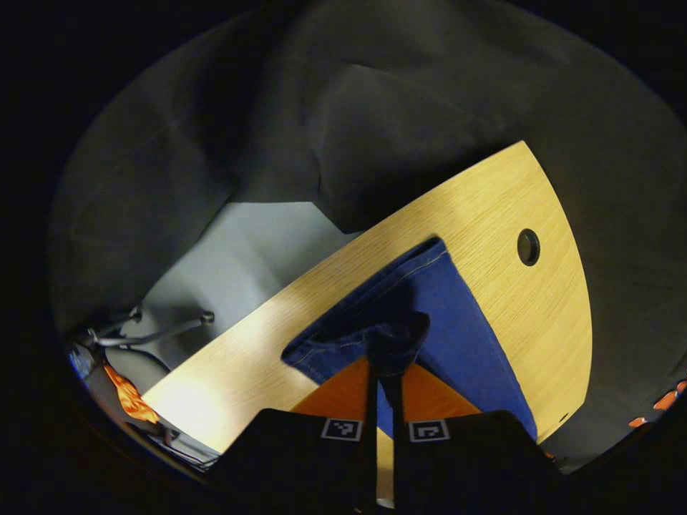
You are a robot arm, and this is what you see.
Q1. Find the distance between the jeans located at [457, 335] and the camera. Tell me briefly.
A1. Close to 9.2 in.

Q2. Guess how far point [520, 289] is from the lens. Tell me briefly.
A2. Roughly 10.3 in from the viewpoint.

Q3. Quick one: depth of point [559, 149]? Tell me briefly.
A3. Approximately 7.8 in.

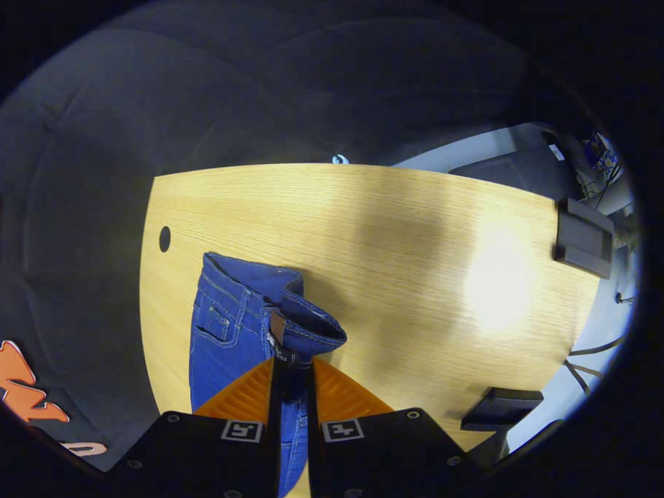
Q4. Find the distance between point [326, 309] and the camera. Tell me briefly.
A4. Close to 8.1 in.

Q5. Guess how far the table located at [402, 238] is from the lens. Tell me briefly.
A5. Roughly 7.1 in from the viewpoint.

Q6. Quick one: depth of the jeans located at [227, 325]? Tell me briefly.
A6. Approximately 9.9 in.

